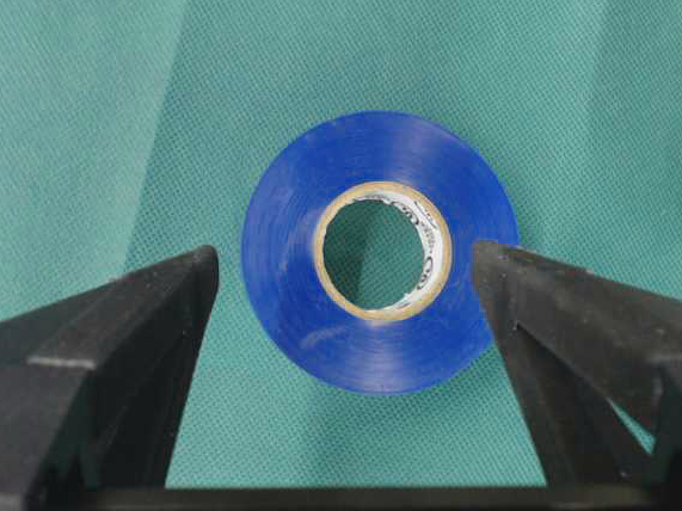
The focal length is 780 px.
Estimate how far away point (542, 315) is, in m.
0.119
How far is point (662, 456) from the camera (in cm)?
8.7
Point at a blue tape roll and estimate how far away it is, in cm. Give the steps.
Position in the image: (391, 158)
Edges: (338, 385), (413, 116)
Apparent size = sqrt((413 - 338)^2 + (385 - 116)^2) = 279 px
True size: about 7.4 cm
Depth = focal length * true size / apparent size = 780 * 7.4 / 279 = 20.7 cm
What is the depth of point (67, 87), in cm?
21.7
